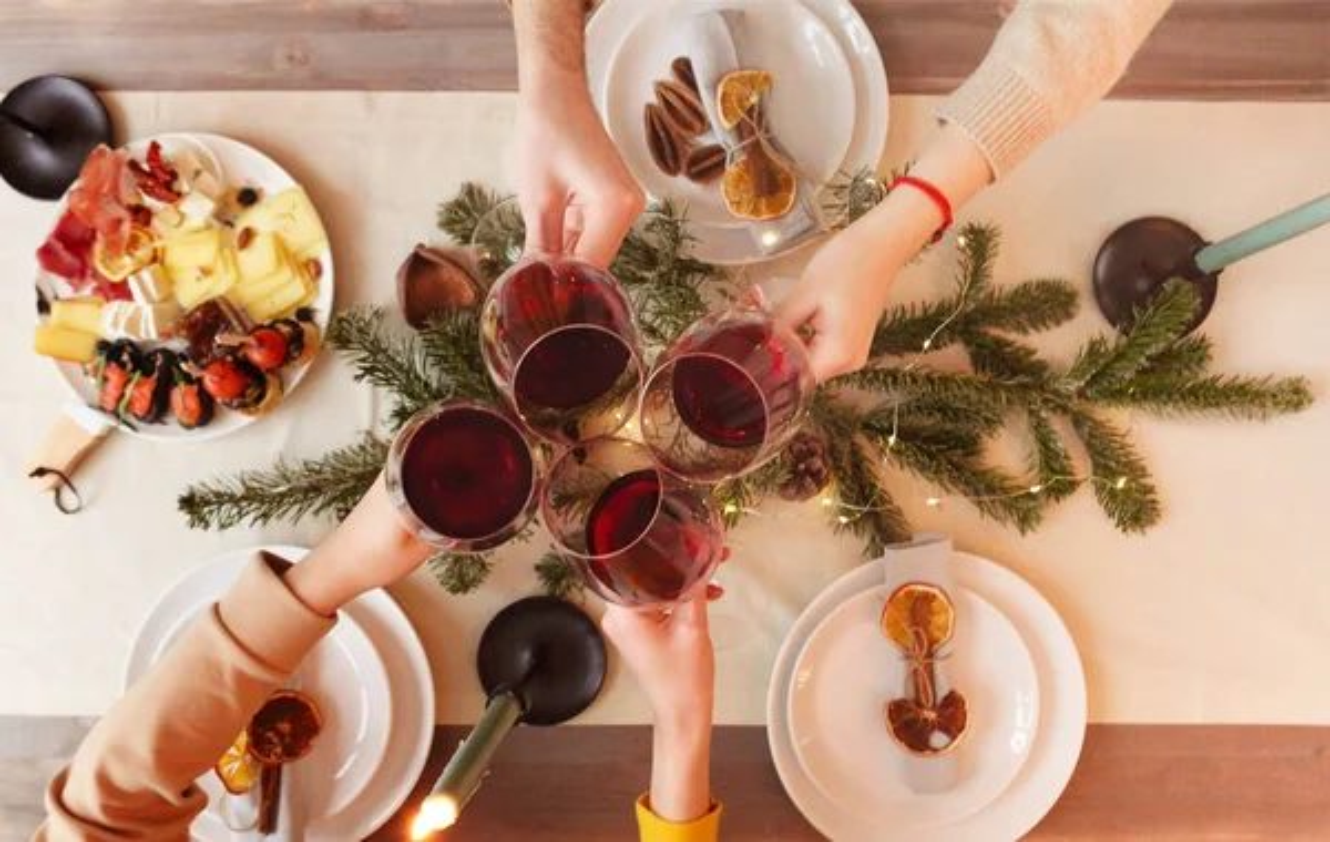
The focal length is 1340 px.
* **the round white plate at <231, 173> breadth (mm):** 251
* **the glass of red wine at <564, 346> est. width (mm):** 95
* **the black candle holder at <544, 659> width across (mm):** 107
* **depth reading for the white napkin at <943, 579> (mm):** 1070
* **longest side of the white napkin at <943, 579> (mm):** 208
* **camera-to-glass of red wine at <564, 346> distance (mm):** 828
